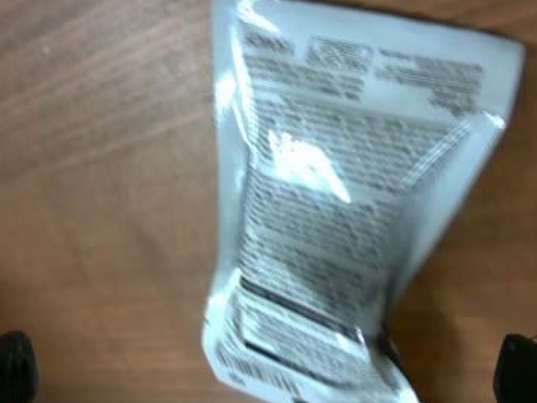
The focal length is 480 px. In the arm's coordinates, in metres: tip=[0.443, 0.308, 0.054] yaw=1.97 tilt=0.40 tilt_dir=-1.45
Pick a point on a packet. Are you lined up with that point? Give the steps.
Packet: at (344, 197)
Spot straight below the gripper: (323, 261)
Error right in the picture ~ 0.005 m
Error up in the picture ~ 0.019 m
Picture right, in the arm's axes = (cos(yaw), sin(yaw)) = (cos(1.97), sin(1.97)) = (-0.389, 0.921)
Picture up, in the arm's axes = (-sin(yaw), cos(yaw)) = (-0.921, -0.389)
Move = error right * picture right + error up * picture up = 0.005 * (-0.389, 0.921) + 0.019 * (-0.921, -0.389) = (-0.019, -0.003) m
Goal = tip + move = (0.443, 0.308) + (-0.019, -0.003) = (0.424, 0.305) m
Length of the move = sqrt((-0.019)**2 + (-0.003)**2) = 0.019 m
Lined up (within 0.02 m)? 0.019 < 0.02, so yes
